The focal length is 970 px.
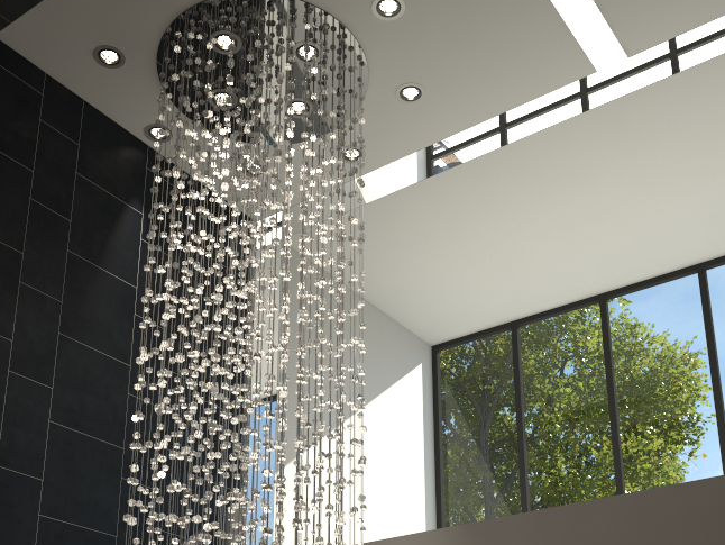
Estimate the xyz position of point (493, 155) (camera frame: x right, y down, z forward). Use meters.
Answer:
(0.92, -0.79, 7.11)

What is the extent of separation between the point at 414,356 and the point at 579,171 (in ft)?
8.92

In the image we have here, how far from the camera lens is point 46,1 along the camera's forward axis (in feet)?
19.5

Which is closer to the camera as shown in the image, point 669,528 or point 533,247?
point 669,528

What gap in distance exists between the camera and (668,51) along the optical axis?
6266 mm

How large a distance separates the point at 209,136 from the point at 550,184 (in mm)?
2831

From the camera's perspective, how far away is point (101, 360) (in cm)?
596

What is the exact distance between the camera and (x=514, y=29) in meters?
6.12

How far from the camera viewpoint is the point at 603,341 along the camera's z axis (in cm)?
851

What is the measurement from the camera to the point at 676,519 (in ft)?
16.8

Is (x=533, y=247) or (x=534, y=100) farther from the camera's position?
(x=533, y=247)

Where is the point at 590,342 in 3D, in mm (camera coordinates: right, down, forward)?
(2017, 613, 8605)

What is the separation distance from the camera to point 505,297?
879 centimetres

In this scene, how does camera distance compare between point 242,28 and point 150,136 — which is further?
point 150,136

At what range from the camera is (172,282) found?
5.32 m

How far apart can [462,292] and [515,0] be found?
3.25m

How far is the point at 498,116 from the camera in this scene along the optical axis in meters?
6.76

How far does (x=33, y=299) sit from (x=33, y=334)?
213 mm

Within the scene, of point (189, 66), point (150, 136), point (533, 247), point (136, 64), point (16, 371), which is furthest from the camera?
point (533, 247)

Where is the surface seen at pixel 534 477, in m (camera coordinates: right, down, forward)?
(1.52, 1.77, 8.33)

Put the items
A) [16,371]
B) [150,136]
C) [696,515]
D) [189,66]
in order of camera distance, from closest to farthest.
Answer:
1. [696,515]
2. [16,371]
3. [189,66]
4. [150,136]

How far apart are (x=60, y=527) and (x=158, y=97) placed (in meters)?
2.60

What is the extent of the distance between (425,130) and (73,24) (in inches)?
90.7
